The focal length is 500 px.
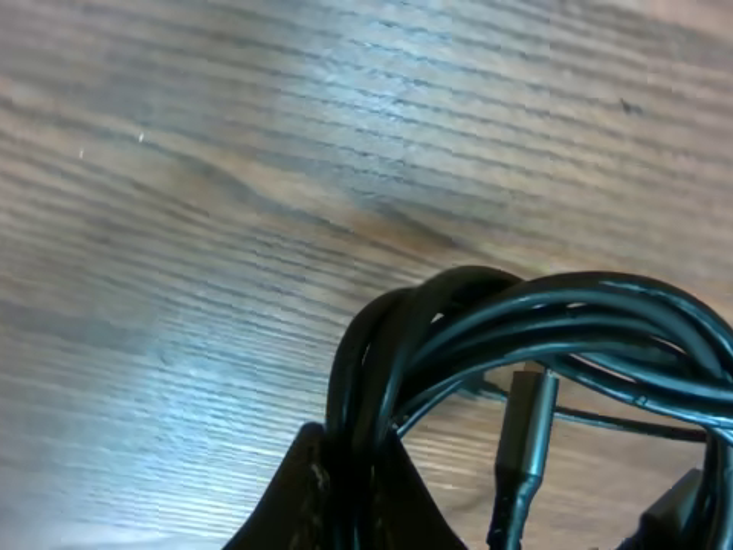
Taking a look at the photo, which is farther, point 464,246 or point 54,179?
point 464,246

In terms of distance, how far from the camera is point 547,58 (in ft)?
0.589

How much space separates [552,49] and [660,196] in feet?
0.254

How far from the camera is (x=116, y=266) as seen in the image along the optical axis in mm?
173

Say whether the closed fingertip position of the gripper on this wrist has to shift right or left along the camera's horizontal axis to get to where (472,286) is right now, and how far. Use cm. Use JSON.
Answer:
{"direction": "right", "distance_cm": 2.4}

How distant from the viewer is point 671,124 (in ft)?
0.644

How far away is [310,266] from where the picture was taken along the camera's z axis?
0.612 ft

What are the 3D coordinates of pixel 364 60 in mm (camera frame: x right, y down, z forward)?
(-1, -73, 168)

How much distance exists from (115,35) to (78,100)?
0.077 feet

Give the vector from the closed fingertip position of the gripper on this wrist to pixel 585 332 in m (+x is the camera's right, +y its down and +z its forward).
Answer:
(0.047, -0.022, 0.005)

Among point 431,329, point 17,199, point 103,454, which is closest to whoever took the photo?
point 431,329

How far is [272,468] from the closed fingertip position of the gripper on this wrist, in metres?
0.131

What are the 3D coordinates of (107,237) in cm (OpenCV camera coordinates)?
(-9.0, -1.3, 17.0)

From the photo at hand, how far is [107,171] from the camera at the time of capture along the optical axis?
163mm

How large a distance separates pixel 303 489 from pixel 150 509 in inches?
6.93

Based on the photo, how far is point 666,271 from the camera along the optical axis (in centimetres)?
21.7

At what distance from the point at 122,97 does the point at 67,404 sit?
0.116m

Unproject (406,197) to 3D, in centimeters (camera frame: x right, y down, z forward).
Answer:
(1.5, -2.9, 18.6)

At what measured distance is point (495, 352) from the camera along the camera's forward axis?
9.7 centimetres

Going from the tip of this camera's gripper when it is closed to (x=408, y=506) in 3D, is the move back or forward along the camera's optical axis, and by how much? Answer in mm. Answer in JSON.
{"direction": "back", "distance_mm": 32}

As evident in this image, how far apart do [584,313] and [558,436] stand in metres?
0.158

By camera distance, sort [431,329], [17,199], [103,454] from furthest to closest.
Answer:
1. [103,454]
2. [17,199]
3. [431,329]

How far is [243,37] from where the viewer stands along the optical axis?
0.159 meters

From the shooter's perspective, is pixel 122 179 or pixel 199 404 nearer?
pixel 122 179

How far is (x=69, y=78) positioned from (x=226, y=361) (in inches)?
4.34

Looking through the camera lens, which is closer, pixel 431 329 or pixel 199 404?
pixel 431 329

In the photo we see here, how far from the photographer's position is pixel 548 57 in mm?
179
